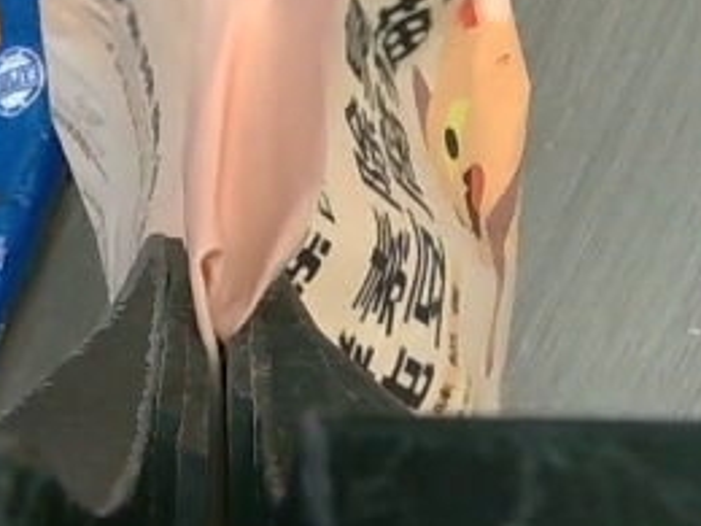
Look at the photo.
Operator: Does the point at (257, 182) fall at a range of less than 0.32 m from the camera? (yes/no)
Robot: Yes
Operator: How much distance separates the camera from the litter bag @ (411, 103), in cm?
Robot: ~24.5 cm
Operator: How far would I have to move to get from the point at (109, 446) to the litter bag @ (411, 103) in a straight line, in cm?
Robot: ~17.7 cm
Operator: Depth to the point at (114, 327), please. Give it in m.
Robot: ~0.107 m
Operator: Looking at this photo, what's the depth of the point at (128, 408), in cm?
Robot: ~8.7 cm
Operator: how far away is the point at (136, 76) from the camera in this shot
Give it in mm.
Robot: ~175 mm
